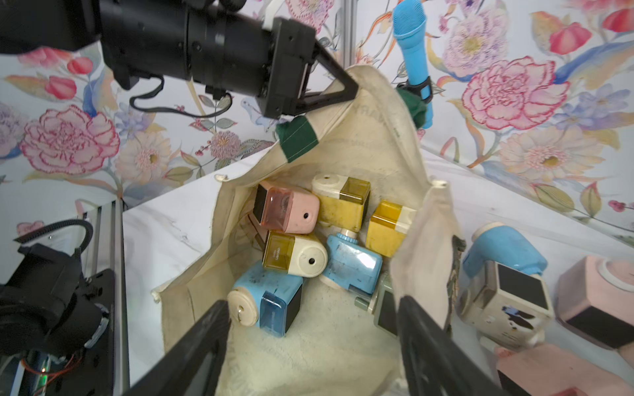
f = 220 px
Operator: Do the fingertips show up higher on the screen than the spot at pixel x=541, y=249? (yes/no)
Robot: No.
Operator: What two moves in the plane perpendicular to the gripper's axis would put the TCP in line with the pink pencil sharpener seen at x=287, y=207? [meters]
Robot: left by 0.033; down by 0.068
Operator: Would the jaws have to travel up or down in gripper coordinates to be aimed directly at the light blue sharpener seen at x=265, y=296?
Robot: down
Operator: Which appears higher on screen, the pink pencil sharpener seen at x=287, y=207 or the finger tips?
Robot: The pink pencil sharpener seen at x=287, y=207.
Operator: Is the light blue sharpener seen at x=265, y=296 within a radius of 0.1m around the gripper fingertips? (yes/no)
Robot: No.
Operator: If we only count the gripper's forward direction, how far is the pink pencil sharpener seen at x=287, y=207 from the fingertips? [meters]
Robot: 0.200
